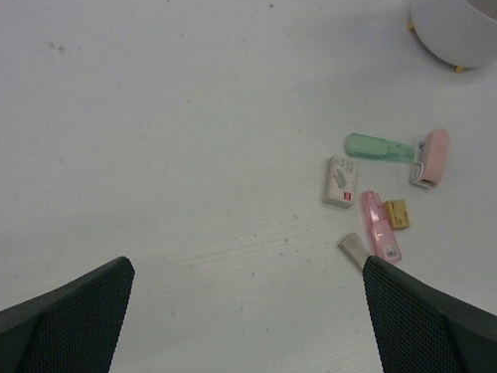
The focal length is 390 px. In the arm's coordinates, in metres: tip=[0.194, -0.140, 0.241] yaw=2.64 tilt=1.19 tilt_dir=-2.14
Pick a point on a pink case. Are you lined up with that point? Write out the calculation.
Pink case: pixel (376, 224)
Spot straight below the gripper: (206, 328)
Offset right in the image ≈ 0.177 m
Offset up in the image ≈ 0.112 m
Image right, in the arm's axes = (cos(yaw), sin(yaw)) = (cos(2.64), sin(2.64)) = (-0.877, 0.481)
Image up, in the arm's axes = (-sin(yaw), cos(yaw)) = (-0.481, -0.877)
Move = offset right · image right + offset up · image up = 0.177 · (-0.877, 0.481) + 0.112 · (-0.481, -0.877) = (-0.209, -0.013) m
New position = tip + move = (0.194, -0.140) + (-0.209, -0.013) = (-0.015, -0.153) m
Length of the move = √((-0.209)² + (-0.013)²) = 0.209 m
Lined up (within 0.02 m)? 0.209 ≥ 0.02, so no
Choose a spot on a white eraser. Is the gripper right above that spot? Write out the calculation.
White eraser: pixel (341, 172)
Spot straight below the gripper: (206, 328)
Offset right in the image ≈ 0.137 m
Offset up in the image ≈ 0.166 m
Image right, in the arm's axes = (cos(yaw), sin(yaw)) = (cos(2.64), sin(2.64)) = (-0.877, 0.481)
Image up, in the arm's axes = (-sin(yaw), cos(yaw)) = (-0.481, -0.877)
Move = offset right · image right + offset up · image up = 0.137 · (-0.877, 0.481) + 0.166 · (-0.481, -0.877) = (-0.200, -0.080) m
New position = tip + move = (0.194, -0.140) + (-0.200, -0.080) = (-0.006, -0.220) m
Length of the move = √((-0.200)² + (-0.080)²) = 0.215 m
Lined up (within 0.02 m)? 0.215 ≥ 0.02, so no
